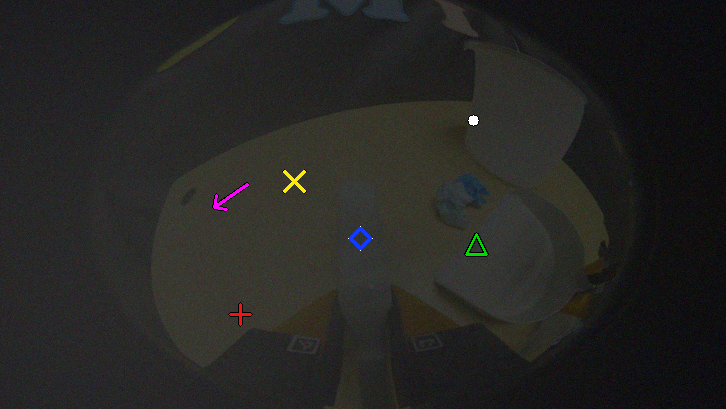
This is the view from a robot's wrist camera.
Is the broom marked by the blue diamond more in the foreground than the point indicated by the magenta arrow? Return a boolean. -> True
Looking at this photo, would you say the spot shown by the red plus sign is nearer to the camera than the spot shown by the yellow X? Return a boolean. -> True
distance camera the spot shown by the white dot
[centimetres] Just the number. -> 24.2
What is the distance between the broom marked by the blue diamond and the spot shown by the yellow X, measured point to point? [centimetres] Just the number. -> 21.0
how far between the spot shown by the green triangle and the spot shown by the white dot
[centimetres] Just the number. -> 23.9
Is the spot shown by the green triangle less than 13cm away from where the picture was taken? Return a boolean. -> False
